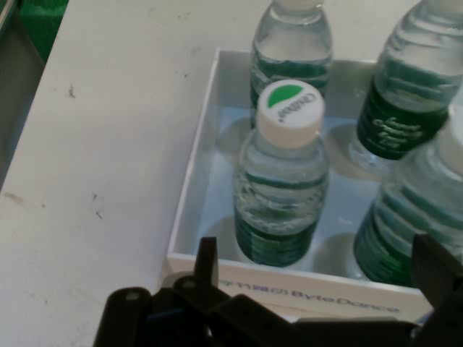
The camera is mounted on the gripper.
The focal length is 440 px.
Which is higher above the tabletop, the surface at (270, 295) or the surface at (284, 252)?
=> The one that's higher is the surface at (284, 252).
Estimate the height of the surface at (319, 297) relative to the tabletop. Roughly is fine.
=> The surface at (319, 297) is 4 cm above the tabletop.
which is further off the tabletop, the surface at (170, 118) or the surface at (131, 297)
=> The one that's higher is the surface at (131, 297).
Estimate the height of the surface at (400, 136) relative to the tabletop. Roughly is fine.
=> Relative to the tabletop, the height of the surface at (400, 136) is 7 cm.
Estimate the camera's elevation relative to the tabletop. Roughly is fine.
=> The camera is 36 cm above the tabletop.
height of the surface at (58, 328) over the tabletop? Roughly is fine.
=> Relative to the tabletop, the height of the surface at (58, 328) is 0 cm.
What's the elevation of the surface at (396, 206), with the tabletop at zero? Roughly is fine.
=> Relative to the tabletop, the height of the surface at (396, 206) is 13 cm.
